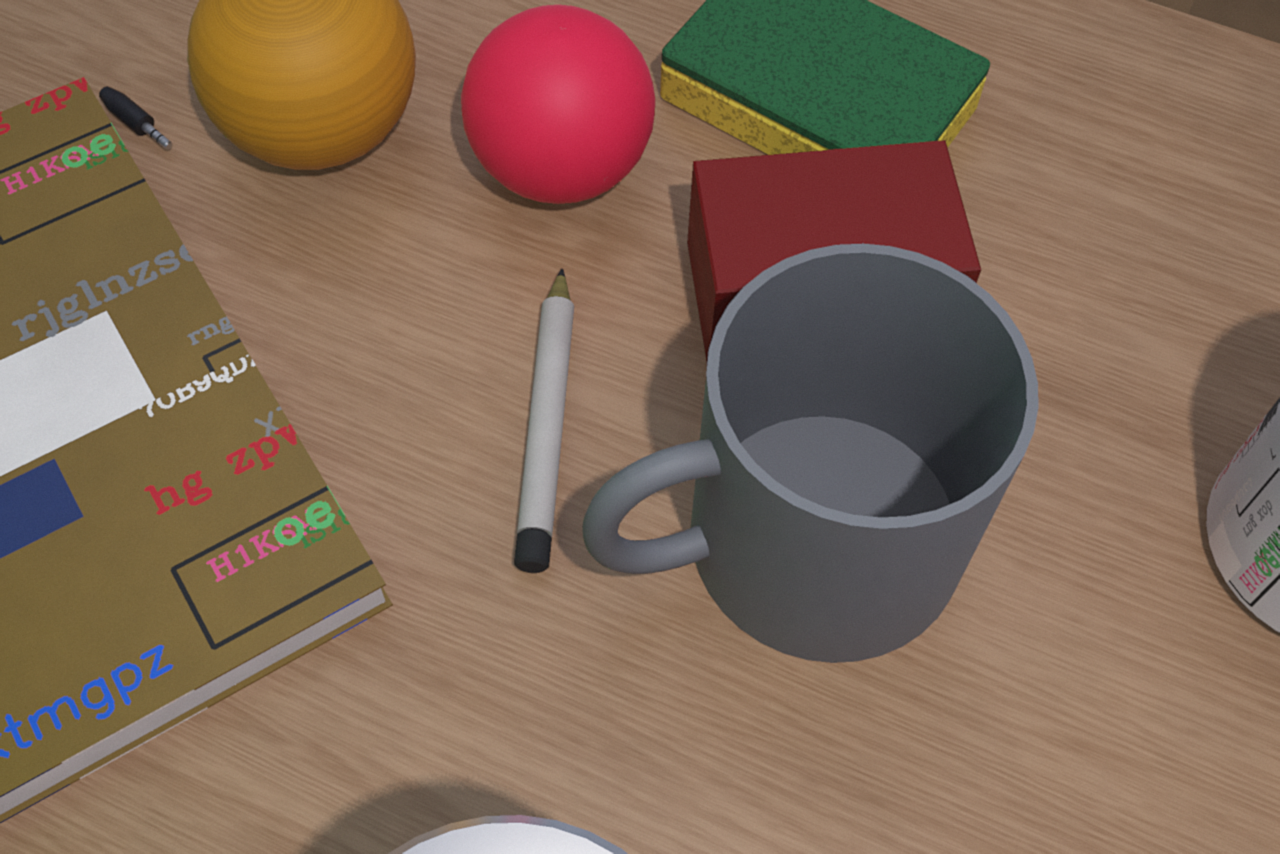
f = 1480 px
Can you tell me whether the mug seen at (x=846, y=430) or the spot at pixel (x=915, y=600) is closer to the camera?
The spot at pixel (x=915, y=600)
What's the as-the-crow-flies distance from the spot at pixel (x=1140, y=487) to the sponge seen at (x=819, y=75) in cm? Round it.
18 centimeters
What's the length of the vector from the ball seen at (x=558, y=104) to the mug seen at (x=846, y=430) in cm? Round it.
14 centimeters
